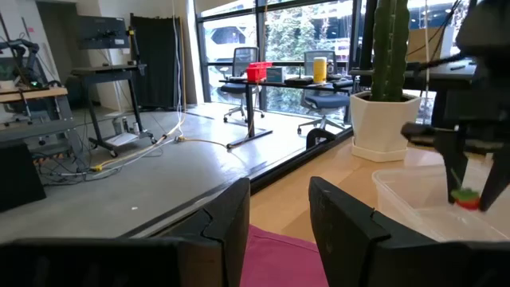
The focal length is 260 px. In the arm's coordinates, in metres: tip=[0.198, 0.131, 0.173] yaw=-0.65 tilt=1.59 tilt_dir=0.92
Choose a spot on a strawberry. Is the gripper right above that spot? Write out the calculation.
Strawberry: at (467, 198)
Spot straight below the gripper: below the image
Offset right in the image ≈ 0.229 m
Offset up in the image ≈ 0.159 m
Image right, in the arm's axes = (cos(yaw), sin(yaw)) = (cos(-0.65), sin(-0.65)) = (0.796, -0.605)
Image up, in the arm's axes = (-sin(yaw), cos(yaw)) = (0.605, 0.796)
Move = offset right · image right + offset up · image up = 0.229 · (0.796, -0.605) + 0.159 · (0.605, 0.796) = (0.278, -0.012) m
Goal = tip + move = (0.198, 0.131) + (0.278, -0.012) = (0.476, 0.119) m
Length of the move = √(0.278² + (-0.012)²) = 0.278 m
Lined up (within 0.02 m)? 0.278 ≥ 0.02, so no
